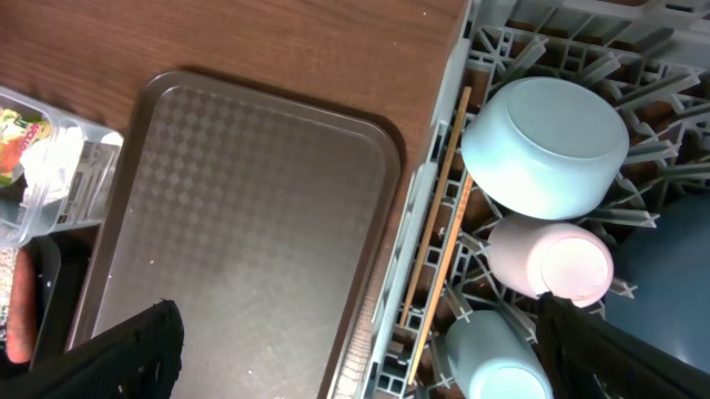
How far to go forward till I'm level with the brown tray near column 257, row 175 (inches)? Format: JSON Answer: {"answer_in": 11.5}
Gripper pointing at the brown tray with under 2in of offset from its axis? Format: JSON Answer: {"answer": false}
